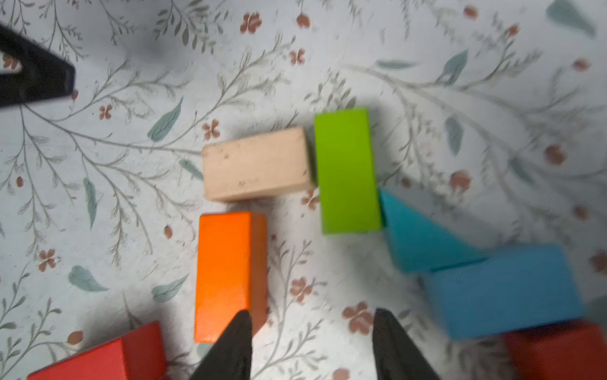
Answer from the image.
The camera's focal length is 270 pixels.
[request] Work out how far pixel (394, 349) is from the camera's viewpoint. I need it in mm. Format: JSON
[reply] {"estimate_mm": 77}
[request] how far is it pixel (601, 339) to pixel (526, 154)
I need it in mm. Format: JSON
[reply] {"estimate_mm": 87}
[request] I'd like to know the distance between pixel (394, 349) and pixel (395, 17). I need it in mm. Format: JSON
[reply] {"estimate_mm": 184}
[request] How far back from the lens is pixel (395, 17) in mm? Format: JSON
[reply] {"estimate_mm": 174}
